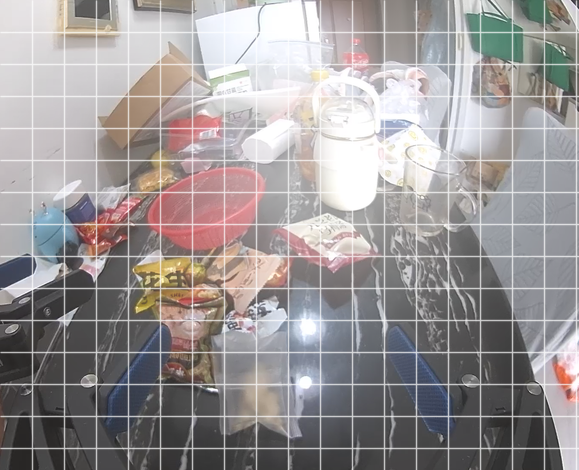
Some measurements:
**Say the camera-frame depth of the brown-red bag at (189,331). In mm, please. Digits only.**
209

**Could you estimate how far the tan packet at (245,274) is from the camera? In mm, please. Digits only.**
260

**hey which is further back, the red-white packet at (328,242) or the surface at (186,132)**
surface at (186,132)

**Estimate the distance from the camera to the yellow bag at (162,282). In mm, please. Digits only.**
268

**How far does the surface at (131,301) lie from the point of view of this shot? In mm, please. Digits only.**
300

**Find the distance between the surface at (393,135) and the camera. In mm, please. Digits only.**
506

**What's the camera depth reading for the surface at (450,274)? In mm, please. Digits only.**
289

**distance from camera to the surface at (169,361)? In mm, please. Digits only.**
199

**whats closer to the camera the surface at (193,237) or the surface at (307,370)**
surface at (307,370)

